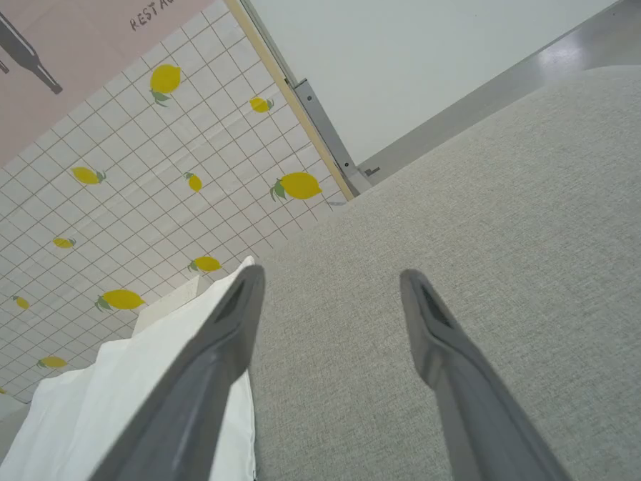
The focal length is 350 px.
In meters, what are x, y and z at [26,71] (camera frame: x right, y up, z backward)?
(-0.566, 0.327, -0.657)

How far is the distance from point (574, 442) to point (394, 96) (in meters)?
0.98

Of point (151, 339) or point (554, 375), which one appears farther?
point (151, 339)

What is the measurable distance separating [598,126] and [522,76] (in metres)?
0.91

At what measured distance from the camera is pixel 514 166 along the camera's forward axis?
0.29 metres

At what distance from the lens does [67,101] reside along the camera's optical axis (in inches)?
27.46

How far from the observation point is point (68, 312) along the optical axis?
96.0 cm

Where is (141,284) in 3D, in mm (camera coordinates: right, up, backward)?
(-487, -122, -957)

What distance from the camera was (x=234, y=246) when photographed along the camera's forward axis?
0.94 meters

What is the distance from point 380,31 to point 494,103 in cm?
40.5

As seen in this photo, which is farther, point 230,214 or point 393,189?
point 230,214

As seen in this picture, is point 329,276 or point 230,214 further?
point 230,214

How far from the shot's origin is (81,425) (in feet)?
1.11

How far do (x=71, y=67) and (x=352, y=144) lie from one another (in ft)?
2.26

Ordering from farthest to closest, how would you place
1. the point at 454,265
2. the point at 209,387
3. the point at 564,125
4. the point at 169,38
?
the point at 169,38 > the point at 564,125 > the point at 454,265 > the point at 209,387

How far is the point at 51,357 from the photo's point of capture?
1034 mm

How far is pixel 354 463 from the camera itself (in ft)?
0.60

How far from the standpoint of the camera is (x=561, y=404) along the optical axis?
157 mm

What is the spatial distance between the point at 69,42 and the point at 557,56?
1.23 meters

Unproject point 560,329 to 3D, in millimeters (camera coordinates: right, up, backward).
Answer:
(126, -46, -182)

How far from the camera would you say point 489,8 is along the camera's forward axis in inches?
35.81

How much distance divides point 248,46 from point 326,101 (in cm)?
30.5

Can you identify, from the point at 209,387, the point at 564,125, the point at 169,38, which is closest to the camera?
the point at 209,387
